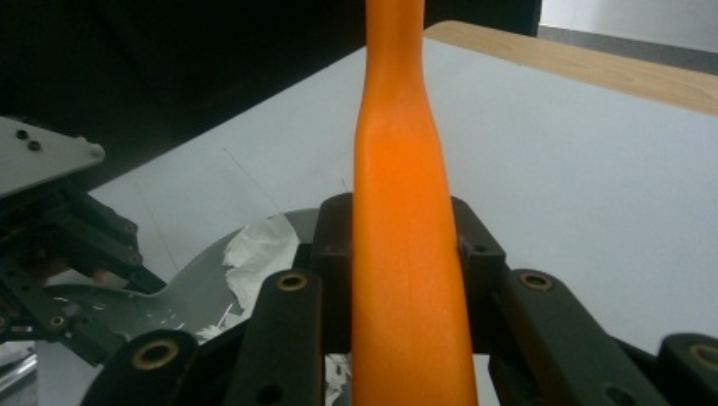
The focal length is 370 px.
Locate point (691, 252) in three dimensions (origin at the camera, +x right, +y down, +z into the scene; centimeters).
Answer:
(19.8, 3.0, 21.7)

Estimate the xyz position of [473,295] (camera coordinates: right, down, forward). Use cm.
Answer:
(2.4, 2.0, 7.8)

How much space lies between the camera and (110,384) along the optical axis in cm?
5.1

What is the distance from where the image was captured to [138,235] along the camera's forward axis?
32.2 cm

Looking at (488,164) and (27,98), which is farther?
(27,98)

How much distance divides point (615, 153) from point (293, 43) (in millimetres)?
955

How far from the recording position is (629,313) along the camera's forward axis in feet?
0.657

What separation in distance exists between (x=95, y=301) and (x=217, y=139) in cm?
23.4

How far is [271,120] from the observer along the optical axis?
41.3 cm

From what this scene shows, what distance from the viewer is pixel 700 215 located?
23.2 centimetres

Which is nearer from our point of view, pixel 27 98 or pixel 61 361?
pixel 61 361

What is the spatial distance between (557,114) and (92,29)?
0.997m

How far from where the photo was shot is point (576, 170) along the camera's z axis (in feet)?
0.913

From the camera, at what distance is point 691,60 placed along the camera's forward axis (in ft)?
4.366

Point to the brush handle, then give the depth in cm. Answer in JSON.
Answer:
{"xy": [403, 246], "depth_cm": 7.8}

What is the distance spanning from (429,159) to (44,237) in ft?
0.727

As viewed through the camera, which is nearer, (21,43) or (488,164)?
(488,164)

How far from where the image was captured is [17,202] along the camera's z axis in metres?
0.177
